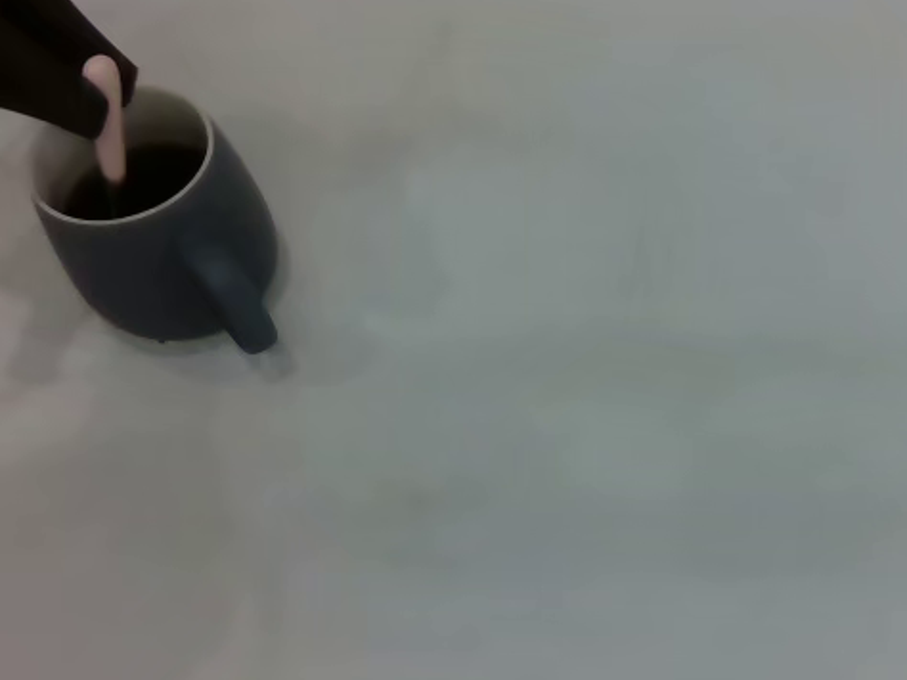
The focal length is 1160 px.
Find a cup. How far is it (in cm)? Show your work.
Pixel: (173, 271)
Edges: (71, 278), (257, 192)
Apparent span = √((257 - 71)² + (278 - 192)²) = 205 px
Actual span ≈ 9.1 cm
Distance from the camera = focal length · actual span / apparent span = 1160 · 9.1 / 205 = 51.5 cm
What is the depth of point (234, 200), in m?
0.53
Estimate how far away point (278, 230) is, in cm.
58.9
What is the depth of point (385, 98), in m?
0.63
